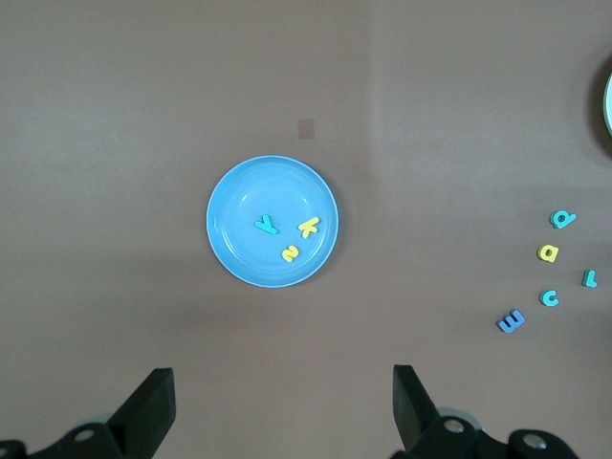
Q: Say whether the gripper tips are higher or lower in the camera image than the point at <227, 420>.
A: In the camera image, the gripper tips appear higher than the point at <227, 420>.
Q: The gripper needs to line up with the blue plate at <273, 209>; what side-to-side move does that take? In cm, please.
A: Something like 4.6 cm left.
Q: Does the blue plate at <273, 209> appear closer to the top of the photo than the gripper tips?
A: Yes.
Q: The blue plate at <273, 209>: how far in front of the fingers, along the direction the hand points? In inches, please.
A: I'd say 16.2 in.
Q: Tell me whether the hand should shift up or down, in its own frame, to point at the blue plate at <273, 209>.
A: Shift up.
